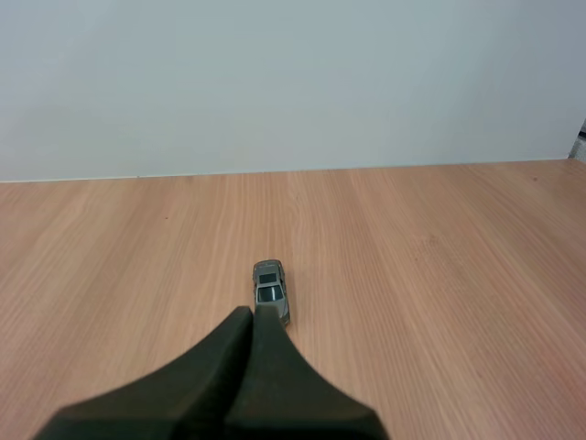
Pixel (x=448, y=363) nearer to the lens than pixel (x=453, y=32)?
a) No b) Yes
Answer: b
Which is the more distant of pixel (x=220, y=51) and pixel (x=137, y=146)?
a) pixel (x=137, y=146) b) pixel (x=220, y=51)
Answer: a
What's the z-distance of pixel (x=174, y=164) from the camera?
a) 30.0 cm b) 18.9 cm c) 47.6 cm d) 11.9 cm
Answer: c
Let me check the distance from pixel (x=174, y=164) to pixel (x=220, y=51).
a) 69.8 cm b) 15.9 cm c) 26.0 cm d) 42.6 cm
Answer: b
Which is nearest the camera out of pixel (x=357, y=100) and pixel (x=492, y=359)?
a) pixel (x=357, y=100) b) pixel (x=492, y=359)
Answer: b
